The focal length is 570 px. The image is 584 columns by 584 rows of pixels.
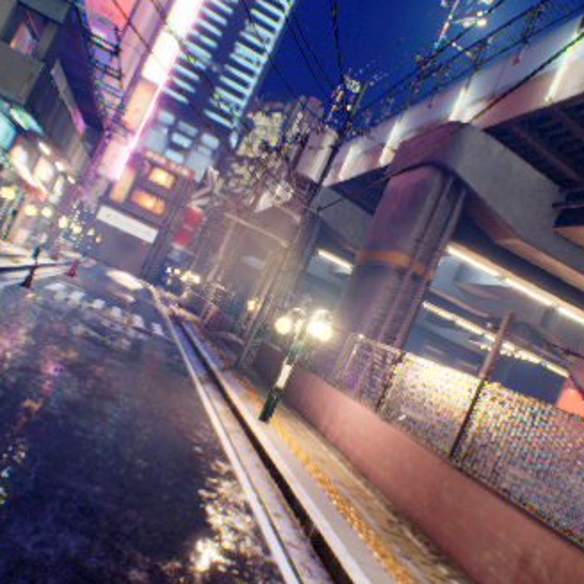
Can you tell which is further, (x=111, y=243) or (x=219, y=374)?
(x=111, y=243)

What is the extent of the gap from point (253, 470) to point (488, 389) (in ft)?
11.2

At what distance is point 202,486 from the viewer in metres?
6.49

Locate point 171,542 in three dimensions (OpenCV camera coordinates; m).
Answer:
(-1.02, 2.13, 4.84)

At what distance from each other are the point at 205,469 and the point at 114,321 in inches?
440

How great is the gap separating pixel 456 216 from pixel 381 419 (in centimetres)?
895

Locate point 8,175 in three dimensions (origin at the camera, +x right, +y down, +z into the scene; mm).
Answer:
(-8579, -3515, 17307)

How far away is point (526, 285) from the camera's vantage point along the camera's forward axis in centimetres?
1937

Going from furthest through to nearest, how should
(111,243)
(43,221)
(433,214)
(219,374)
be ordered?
(111,243), (43,221), (433,214), (219,374)

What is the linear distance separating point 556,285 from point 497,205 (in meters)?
4.40

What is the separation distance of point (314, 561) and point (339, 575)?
393 mm

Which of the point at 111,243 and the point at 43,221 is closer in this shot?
the point at 43,221

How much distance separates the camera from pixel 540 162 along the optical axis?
683 inches

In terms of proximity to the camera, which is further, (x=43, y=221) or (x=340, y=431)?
(x=43, y=221)

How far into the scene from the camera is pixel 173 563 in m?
4.50

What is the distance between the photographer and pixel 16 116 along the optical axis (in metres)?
16.0

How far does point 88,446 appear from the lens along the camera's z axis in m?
6.20

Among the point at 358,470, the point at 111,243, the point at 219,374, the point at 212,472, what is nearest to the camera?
the point at 212,472

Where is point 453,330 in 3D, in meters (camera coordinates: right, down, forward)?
(16.25, 3.89, 57.22)

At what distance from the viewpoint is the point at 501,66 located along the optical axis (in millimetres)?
17046

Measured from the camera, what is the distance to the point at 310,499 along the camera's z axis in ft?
23.3

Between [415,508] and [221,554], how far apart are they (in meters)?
3.90

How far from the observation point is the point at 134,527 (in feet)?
15.8
